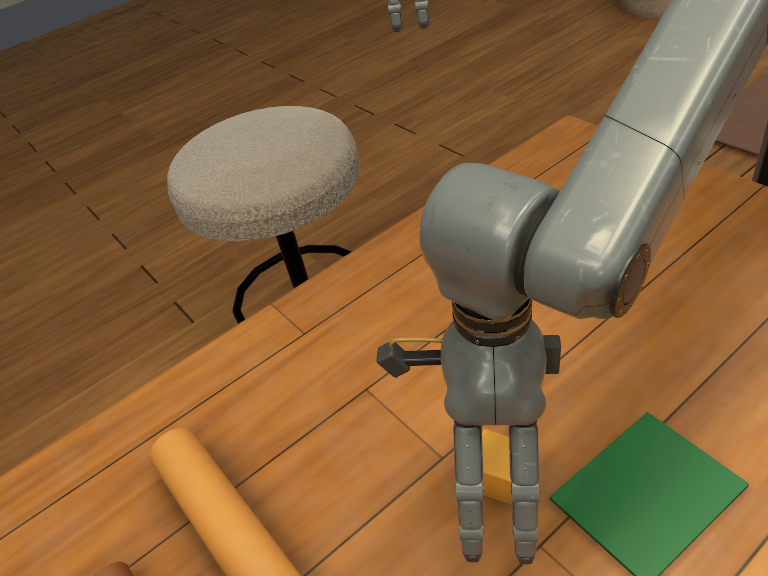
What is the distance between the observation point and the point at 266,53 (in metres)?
3.610

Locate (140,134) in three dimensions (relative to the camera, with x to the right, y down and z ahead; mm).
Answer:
(-1151, -726, 3132)

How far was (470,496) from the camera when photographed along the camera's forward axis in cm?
52.8

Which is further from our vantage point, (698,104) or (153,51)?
(153,51)

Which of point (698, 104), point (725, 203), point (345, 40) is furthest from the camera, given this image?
point (345, 40)

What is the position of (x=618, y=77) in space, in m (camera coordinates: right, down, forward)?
(1.003, -0.900, 2.833)

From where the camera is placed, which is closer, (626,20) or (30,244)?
(30,244)

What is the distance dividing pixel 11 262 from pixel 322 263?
1.242m

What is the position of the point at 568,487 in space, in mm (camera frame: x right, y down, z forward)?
(191, 207, 687)

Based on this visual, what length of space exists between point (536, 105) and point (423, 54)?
0.796 meters

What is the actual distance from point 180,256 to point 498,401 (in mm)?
2067

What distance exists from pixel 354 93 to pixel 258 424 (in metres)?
2.528

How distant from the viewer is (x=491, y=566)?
646 mm

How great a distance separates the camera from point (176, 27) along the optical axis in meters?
4.130

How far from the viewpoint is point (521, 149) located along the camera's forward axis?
3.840 feet

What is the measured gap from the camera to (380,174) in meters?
2.567

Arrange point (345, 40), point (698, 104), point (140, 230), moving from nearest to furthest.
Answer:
point (698, 104), point (140, 230), point (345, 40)

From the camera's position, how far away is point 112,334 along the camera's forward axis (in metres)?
2.128

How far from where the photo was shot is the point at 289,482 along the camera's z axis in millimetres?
750

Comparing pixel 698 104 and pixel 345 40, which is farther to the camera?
pixel 345 40

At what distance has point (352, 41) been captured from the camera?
3.550 metres

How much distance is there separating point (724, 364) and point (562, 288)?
0.490m

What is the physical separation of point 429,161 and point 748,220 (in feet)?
5.628
